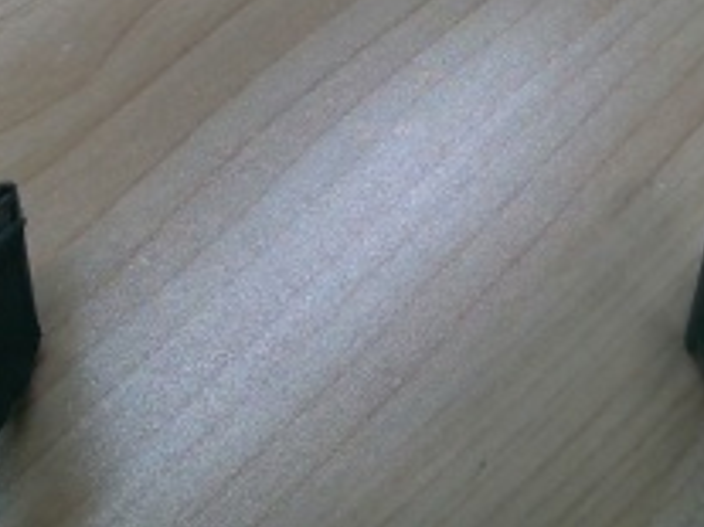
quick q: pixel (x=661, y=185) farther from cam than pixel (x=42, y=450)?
Yes
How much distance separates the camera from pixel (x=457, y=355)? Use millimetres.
103
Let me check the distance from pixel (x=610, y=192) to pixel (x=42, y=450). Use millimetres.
88
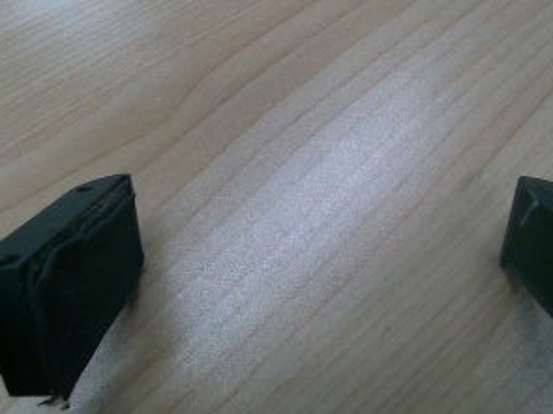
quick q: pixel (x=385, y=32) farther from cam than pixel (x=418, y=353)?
Yes
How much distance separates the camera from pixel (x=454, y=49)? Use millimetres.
126
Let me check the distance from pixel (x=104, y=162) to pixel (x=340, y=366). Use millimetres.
81
